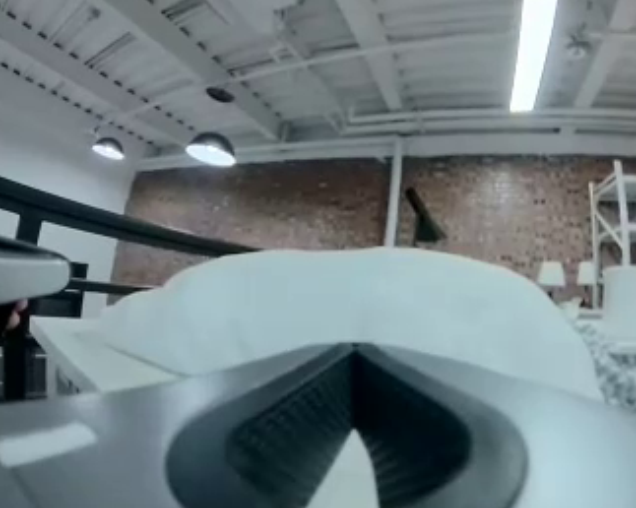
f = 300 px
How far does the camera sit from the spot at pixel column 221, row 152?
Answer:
Its depth is about 285.3 centimetres.
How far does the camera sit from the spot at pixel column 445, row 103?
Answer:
Its depth is about 289.9 centimetres.
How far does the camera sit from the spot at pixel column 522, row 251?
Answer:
Its depth is about 256.2 centimetres.
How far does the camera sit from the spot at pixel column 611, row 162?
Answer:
Its depth is about 213.2 centimetres.
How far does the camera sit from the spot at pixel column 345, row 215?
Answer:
Its depth is about 351.3 centimetres.
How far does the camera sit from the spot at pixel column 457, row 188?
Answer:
Its depth is about 292.6 centimetres.
